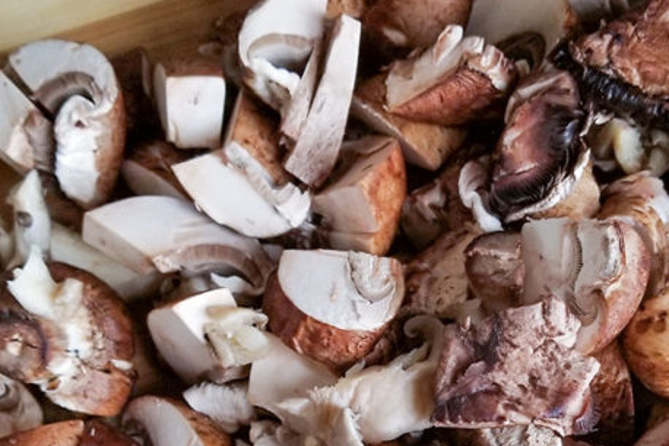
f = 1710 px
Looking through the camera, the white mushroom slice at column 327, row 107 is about forty-eight centimetres away.
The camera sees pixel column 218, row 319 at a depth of forty-eight centimetres.
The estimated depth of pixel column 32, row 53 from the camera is forty-nine centimetres.
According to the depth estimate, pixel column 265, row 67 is forty-eight centimetres from the camera.
